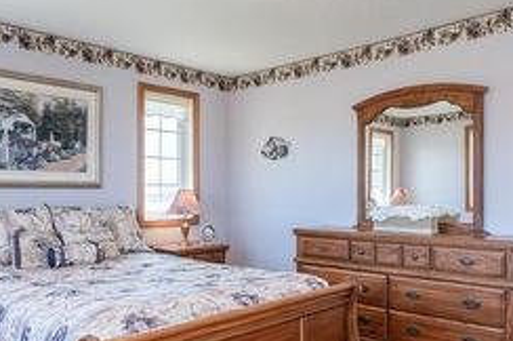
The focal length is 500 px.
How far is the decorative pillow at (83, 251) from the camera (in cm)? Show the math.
Edge pixels: (63, 256), (103, 254)
Actual size: about 27.3 cm
Apparent size = sqrt((103 - 63)^2 + (256 - 254)^2) = 40 px
Distance from the camera = focal length * actual size / apparent size = 500 * 27.3 / 40 = 341.2 cm
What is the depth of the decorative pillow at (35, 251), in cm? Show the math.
Edge pixels: (12, 248), (62, 248)
Actual size: about 32.6 cm
Apparent size = 62 - 12 = 50 px
Distance from the camera = focal length * actual size / apparent size = 500 * 32.6 / 50 = 326.0 cm
